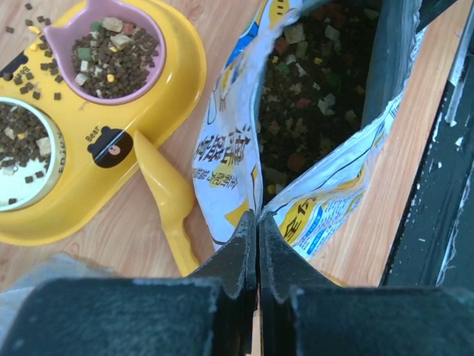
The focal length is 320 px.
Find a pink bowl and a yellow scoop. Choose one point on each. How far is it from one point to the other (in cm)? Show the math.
Pink bowl: pixel (55, 35), depth ~ 36.7 cm
Yellow scoop: pixel (171, 189), depth ~ 36.3 cm
Gap across the image ~ 22.5 cm
Depth gap = 36.7 - 36.3 = 0.4 cm
Straight-line distance = sqrt(gap across the image**2 + depth gap**2) = sqrt(22.5**2 + 0.4**2) = 22.5 cm
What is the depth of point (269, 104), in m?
0.424
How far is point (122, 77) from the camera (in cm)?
39.2
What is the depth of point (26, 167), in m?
0.377
